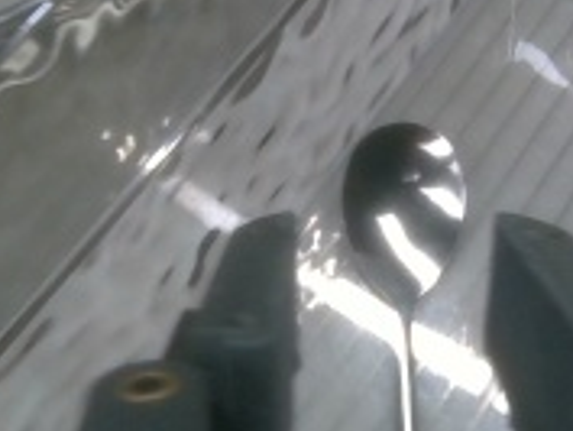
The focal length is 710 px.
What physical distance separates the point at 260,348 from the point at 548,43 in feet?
0.649

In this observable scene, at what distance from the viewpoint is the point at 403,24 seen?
0.217 meters

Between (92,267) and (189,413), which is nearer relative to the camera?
(189,413)

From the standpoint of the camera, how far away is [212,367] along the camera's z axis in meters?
0.074

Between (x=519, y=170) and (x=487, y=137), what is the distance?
1.5cm

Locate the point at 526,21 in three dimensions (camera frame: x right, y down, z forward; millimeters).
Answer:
(83, -67, 240)

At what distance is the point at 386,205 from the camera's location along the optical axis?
0.211m

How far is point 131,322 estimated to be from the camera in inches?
6.95

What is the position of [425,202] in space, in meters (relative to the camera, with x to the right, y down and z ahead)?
(0.042, -0.004, 0.209)

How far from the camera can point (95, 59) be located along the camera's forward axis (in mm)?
199

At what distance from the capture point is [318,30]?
18.0 centimetres

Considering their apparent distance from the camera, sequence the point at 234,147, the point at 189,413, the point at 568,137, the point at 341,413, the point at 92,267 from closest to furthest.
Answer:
the point at 189,413 < the point at 92,267 < the point at 234,147 < the point at 341,413 < the point at 568,137

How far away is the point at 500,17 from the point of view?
0.794 ft

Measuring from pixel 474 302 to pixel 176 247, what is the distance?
0.087 meters

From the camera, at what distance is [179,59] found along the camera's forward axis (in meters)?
0.227

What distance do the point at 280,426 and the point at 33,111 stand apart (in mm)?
141

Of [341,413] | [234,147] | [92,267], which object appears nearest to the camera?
[92,267]

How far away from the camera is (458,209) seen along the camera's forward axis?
0.683 feet

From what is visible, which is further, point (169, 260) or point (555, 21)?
point (555, 21)

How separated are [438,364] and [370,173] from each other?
0.060 meters

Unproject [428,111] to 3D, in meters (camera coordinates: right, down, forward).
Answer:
(0.048, -0.034, 0.231)

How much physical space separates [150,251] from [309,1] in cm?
7.0

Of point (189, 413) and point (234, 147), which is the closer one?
point (189, 413)
